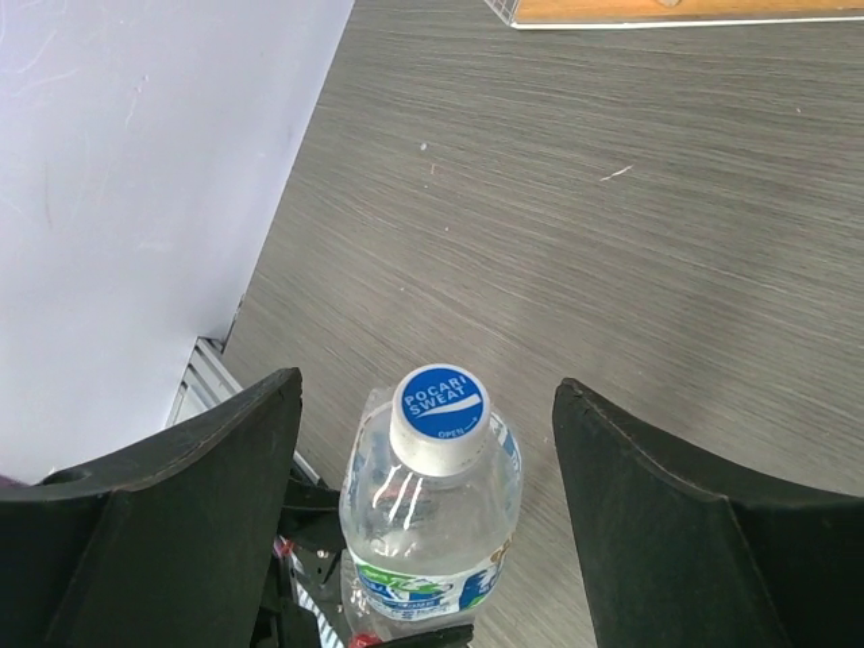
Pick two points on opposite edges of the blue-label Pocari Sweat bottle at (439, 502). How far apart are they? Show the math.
Actual size: about 6.5 cm
Edges: (340, 502), (519, 502)
Size in the image = 519 - 340 = 179 px
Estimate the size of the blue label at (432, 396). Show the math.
Actual size: about 2.4 cm
Edges: (409, 381), (475, 425)
Size in the image = sqrt((475 - 409)^2 + (425 - 381)^2) = 79 px
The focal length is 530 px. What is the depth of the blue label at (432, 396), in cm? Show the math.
Depth = focal length * actual size / size in the image = 530 * 2.4 / 79 = 16.1 cm
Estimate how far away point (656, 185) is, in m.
0.364
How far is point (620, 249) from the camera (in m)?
0.375
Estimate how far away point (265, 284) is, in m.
0.671
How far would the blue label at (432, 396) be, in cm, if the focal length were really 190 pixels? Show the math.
Depth = focal length * actual size / size in the image = 190 * 2.4 / 79 = 5.8 cm
